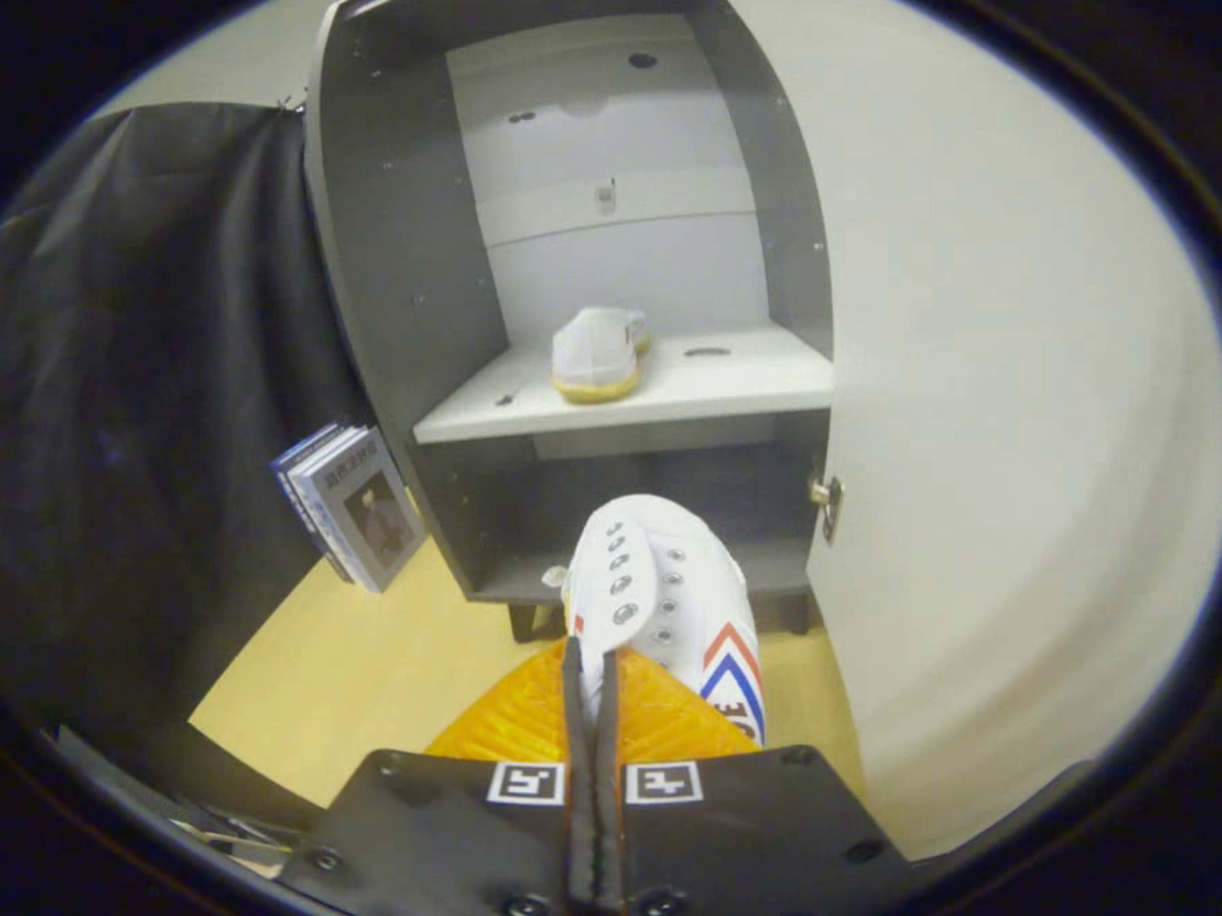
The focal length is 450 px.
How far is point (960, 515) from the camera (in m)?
0.143
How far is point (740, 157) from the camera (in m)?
0.381
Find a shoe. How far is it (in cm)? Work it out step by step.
Pixel: (604, 336)
Edge pixels: (553, 355), (637, 355)
Apparent size = 637 − 553 = 84 px
True size ≈ 5.9 cm
Depth = focal length × true size ÷ apparent size = 450 × 5.9 ÷ 84 = 31.6 cm
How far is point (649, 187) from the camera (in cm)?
42.6
